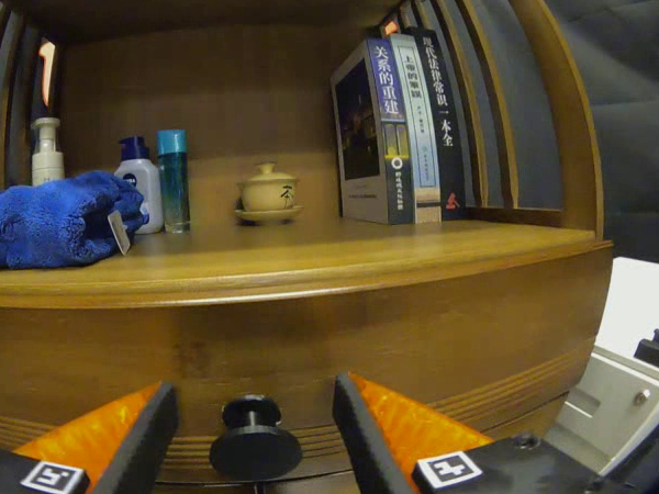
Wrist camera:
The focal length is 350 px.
closer to camera (the drawer at (243, 348) vs the spot at (38, 27)): the drawer at (243, 348)
depth to the spot at (49, 412): 5.7 inches
viewer distance to the spot at (451, 348): 8.1 inches
